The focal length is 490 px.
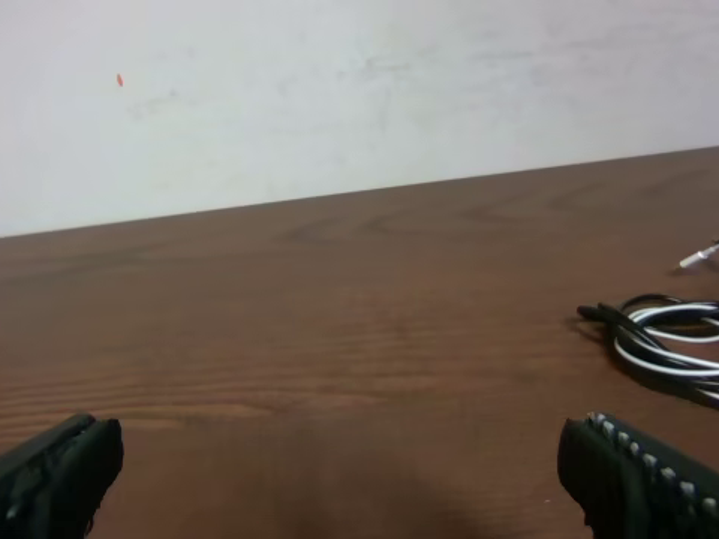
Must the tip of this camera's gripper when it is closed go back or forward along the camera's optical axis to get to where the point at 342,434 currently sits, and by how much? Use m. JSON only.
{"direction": "forward", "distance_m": 0.204}

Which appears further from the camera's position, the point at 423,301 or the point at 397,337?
the point at 423,301

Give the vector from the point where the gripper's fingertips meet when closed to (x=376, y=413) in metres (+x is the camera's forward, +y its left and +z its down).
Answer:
(0.217, -0.015, 0.059)

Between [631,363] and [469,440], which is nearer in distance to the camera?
[469,440]

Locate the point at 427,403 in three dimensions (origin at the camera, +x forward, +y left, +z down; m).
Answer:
(0.316, -0.044, 0.086)

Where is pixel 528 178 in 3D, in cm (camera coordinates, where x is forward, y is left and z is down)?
(60.0, -20.5, -11.1)

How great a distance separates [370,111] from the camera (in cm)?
57.0

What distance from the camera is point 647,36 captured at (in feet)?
1.830

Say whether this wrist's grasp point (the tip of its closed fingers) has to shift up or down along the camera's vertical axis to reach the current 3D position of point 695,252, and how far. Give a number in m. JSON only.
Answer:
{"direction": "up", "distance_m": 0.049}

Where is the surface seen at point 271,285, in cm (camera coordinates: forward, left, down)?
(45.3, 8.2, 1.5)

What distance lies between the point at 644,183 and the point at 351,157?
339 mm

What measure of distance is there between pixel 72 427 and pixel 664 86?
699 millimetres

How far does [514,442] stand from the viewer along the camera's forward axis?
285 mm

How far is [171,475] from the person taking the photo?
0.286 metres

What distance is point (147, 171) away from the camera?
22.92 inches

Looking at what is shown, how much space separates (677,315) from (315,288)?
281mm

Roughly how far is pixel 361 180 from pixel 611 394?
39.1 centimetres

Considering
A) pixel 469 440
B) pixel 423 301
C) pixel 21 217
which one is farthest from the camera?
pixel 21 217

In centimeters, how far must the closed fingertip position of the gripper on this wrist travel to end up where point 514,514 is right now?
19.7

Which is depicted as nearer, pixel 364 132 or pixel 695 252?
pixel 695 252

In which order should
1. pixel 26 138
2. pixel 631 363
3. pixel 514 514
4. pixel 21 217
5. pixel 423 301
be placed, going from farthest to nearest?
pixel 21 217, pixel 26 138, pixel 423 301, pixel 631 363, pixel 514 514

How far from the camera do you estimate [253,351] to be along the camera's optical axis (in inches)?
14.77

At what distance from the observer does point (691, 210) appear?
1.627 feet

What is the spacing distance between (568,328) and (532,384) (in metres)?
0.067

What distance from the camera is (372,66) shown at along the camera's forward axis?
1.791ft

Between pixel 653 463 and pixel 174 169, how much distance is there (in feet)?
1.954

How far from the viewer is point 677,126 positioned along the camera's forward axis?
615 millimetres
